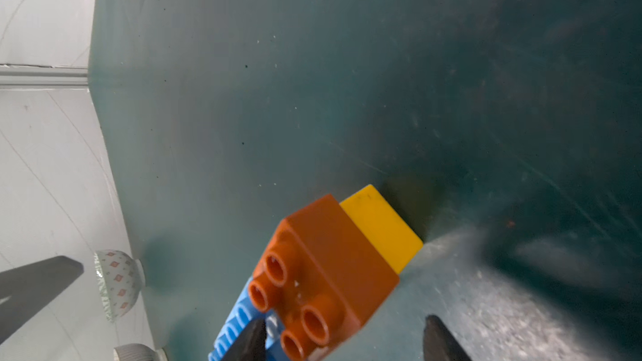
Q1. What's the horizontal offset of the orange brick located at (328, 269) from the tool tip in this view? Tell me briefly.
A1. Roughly 0.002 m left.

